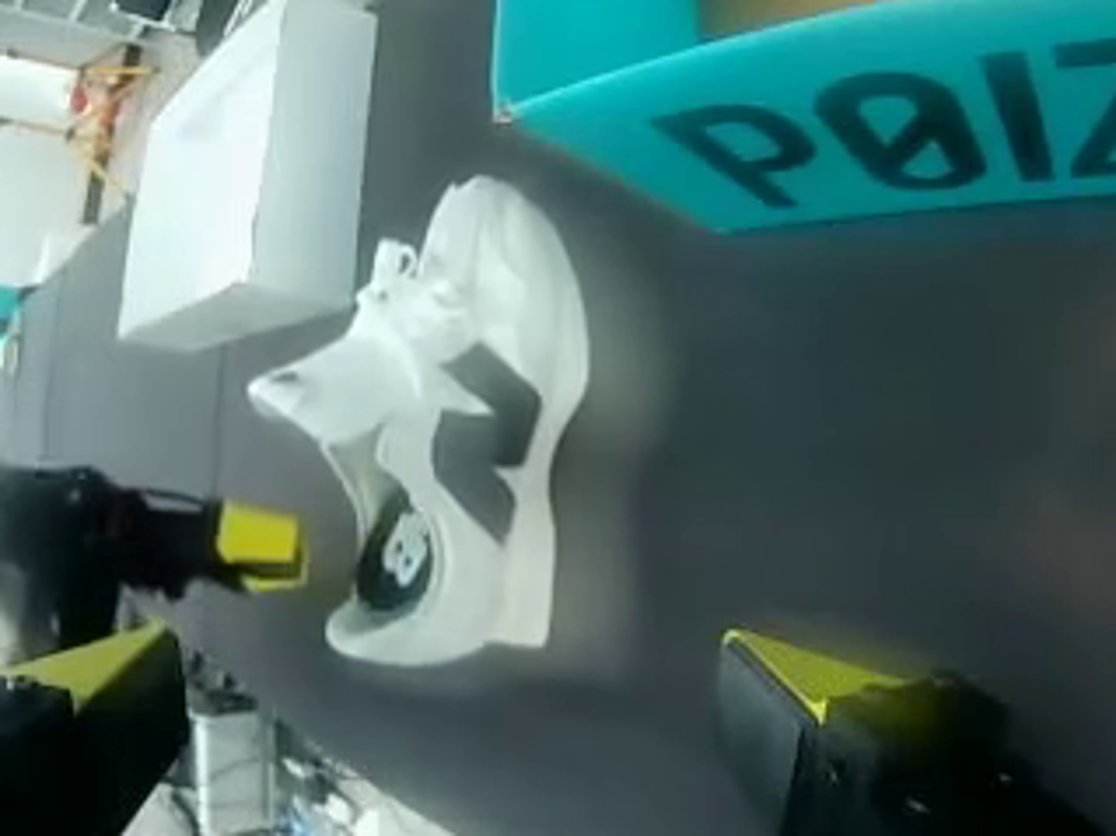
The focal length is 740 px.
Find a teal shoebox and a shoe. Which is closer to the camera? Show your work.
Teal shoebox: pixel (767, 124), depth: about 22.7 cm
Shoe: pixel (439, 404), depth: about 38.4 cm
Comparison: 22.7 < 38.4
Closer: teal shoebox
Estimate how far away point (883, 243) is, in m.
0.291
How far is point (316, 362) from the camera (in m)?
0.381
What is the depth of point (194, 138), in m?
0.816
